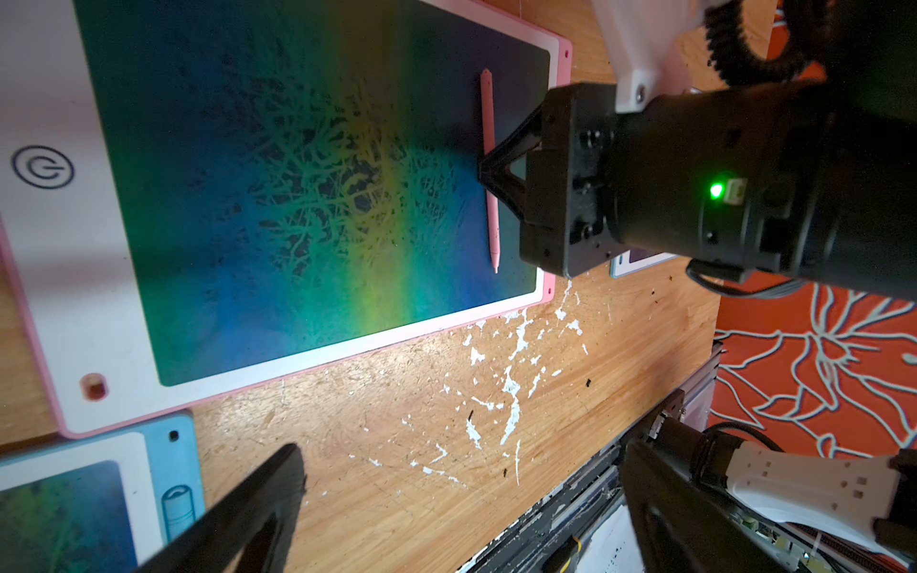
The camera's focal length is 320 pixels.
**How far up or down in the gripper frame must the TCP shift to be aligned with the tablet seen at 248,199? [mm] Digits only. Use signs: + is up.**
54

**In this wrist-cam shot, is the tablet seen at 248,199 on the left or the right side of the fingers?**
left

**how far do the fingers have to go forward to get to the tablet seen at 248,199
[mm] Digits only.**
78

